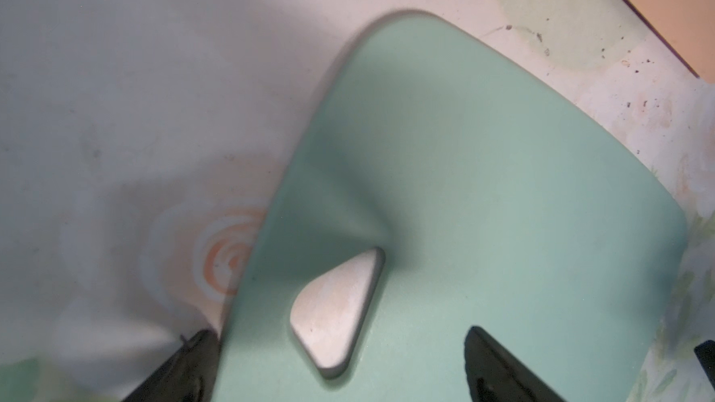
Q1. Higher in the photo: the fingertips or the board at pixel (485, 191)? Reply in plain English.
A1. In the photo, the board at pixel (485, 191) appears higher than the fingertips.

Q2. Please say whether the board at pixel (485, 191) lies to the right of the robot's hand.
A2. Yep.

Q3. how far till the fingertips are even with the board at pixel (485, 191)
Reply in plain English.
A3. The fingertips would come level with the board at pixel (485, 191) after a forward move of 47 millimeters.

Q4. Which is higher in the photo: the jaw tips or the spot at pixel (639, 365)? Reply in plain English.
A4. The jaw tips are higher in the photo.

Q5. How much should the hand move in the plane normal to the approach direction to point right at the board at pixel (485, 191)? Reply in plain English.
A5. To center the board at pixel (485, 191) on the tool axis, the gripper moves 67 millimeters right and 21 millimeters up.

